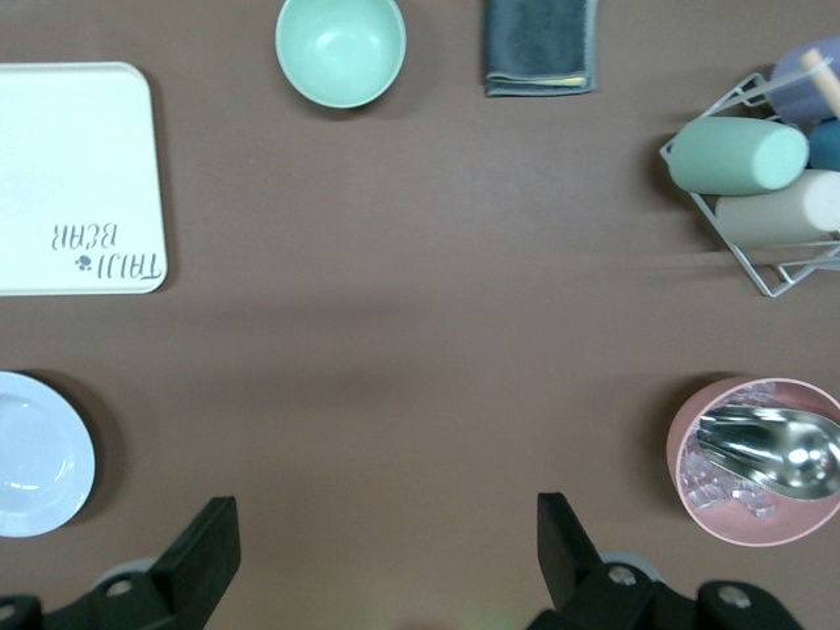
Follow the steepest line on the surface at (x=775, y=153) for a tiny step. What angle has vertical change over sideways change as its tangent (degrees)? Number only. 9
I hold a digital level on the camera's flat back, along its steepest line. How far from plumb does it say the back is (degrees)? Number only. 81
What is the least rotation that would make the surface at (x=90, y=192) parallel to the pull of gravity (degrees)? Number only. 89
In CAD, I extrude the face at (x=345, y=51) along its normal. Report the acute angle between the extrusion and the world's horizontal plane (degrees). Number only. 90
